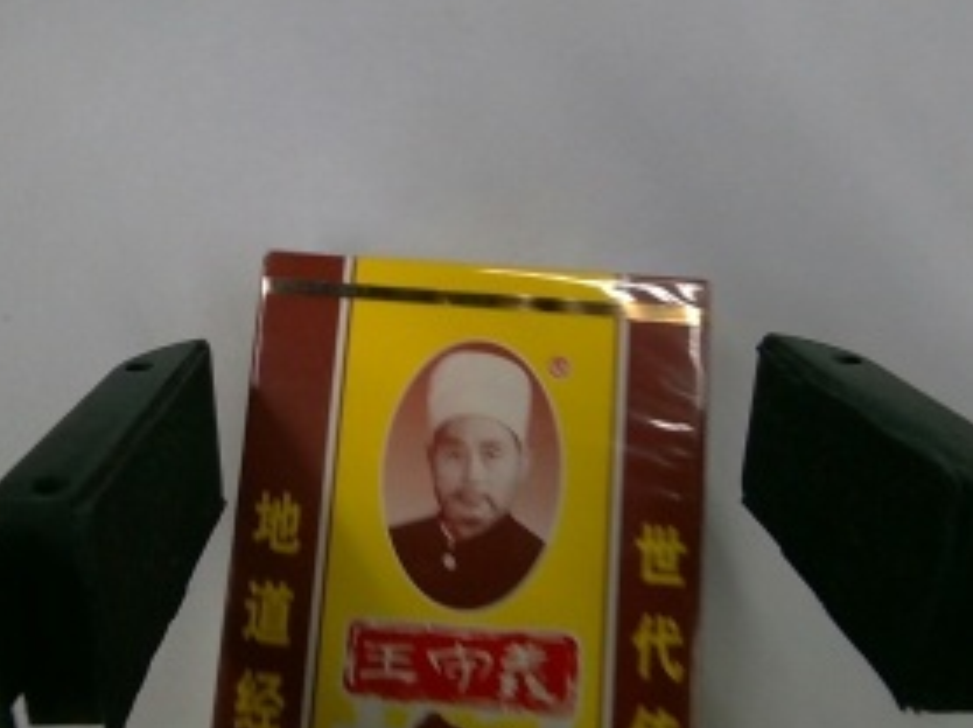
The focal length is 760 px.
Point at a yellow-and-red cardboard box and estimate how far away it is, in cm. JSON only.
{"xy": [372, 663], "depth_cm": 9.3}
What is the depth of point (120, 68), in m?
0.132
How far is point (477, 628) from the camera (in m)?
0.093
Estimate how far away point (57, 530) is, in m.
0.061
